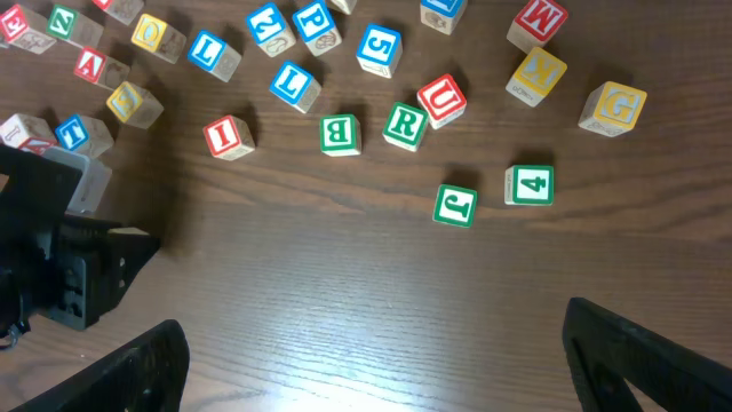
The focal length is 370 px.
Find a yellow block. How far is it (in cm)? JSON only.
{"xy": [542, 69], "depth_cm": 28.6}
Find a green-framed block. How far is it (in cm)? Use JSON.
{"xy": [455, 205], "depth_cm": 29.6}
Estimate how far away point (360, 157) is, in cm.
34.1
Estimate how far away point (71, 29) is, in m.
0.36
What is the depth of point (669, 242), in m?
0.30
